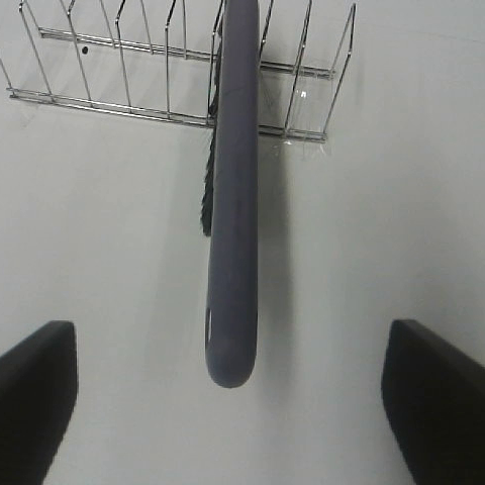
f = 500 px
- For alignment with the brush handle @ (231, 313), what lateral step should the arm take?
- Probably 0.3 centimeters right.
- how far forward along the gripper's axis is the brush handle @ (231, 313) relative to the finger tips
- About 12.1 centimeters along the axis.
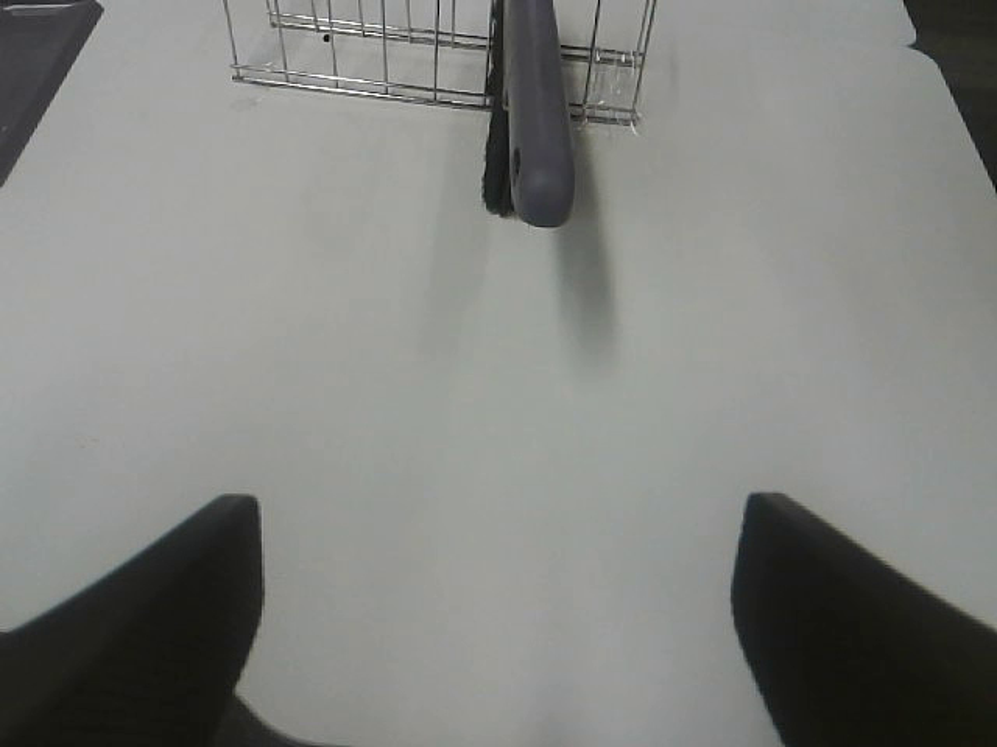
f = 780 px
- For alignment with the brush handle, what lateral step should the arm take?
- Probably 2.2 centimeters right.
- how far forward along the gripper's axis is the brush handle relative to the finger tips
- About 22.1 centimeters along the axis.
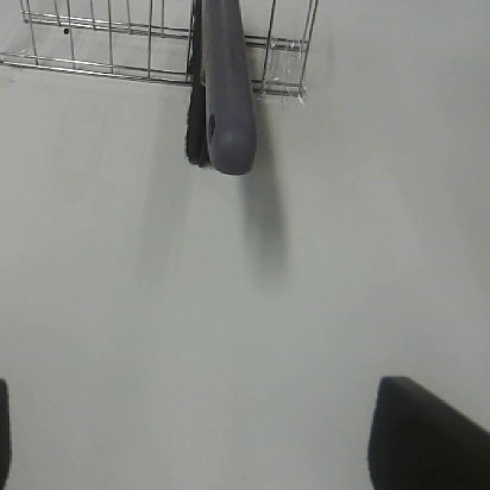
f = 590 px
- For alignment with the brush handle, what lateral step should the arm take?
- Probably 2.6 centimeters right.
- how far forward along the gripper's axis is the brush handle relative to the finger tips
- About 21.8 centimeters along the axis.
